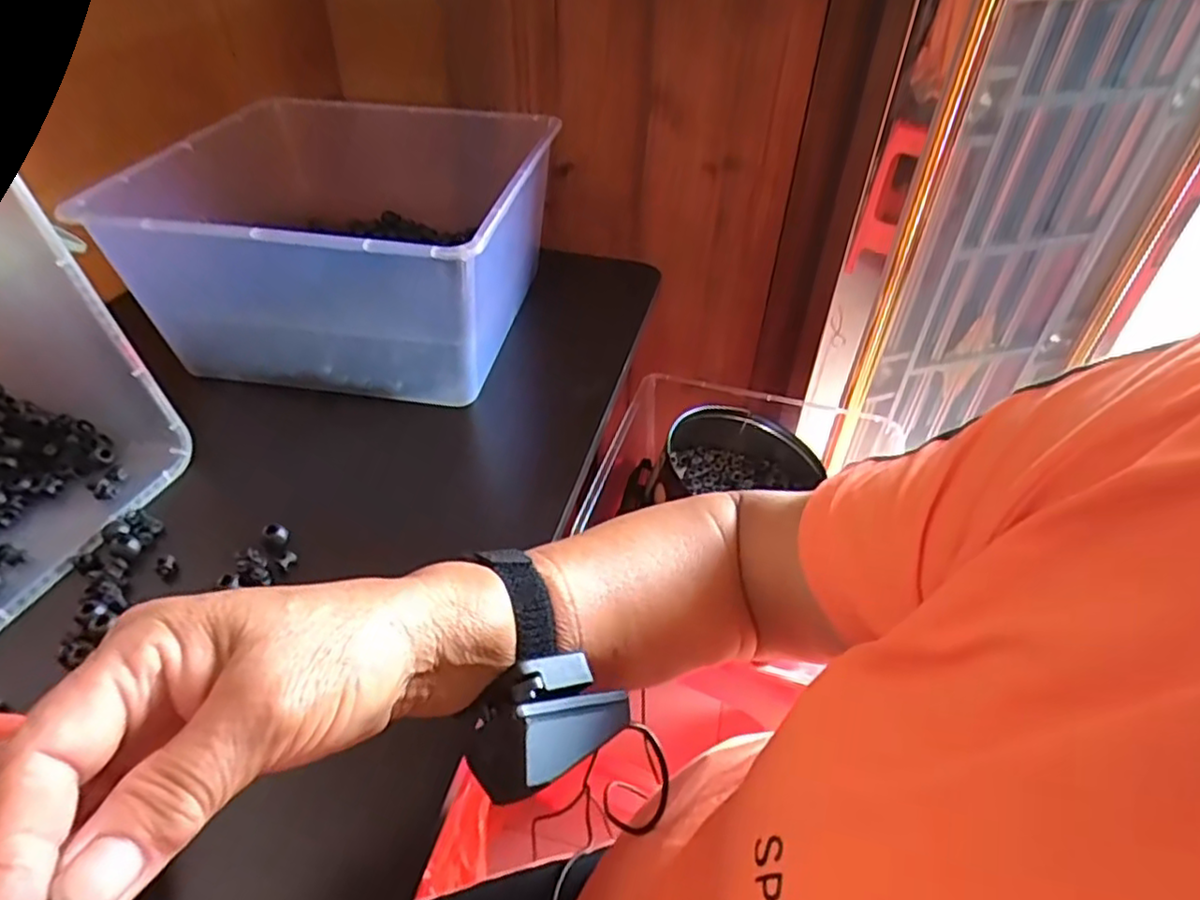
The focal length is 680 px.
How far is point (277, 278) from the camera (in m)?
0.523
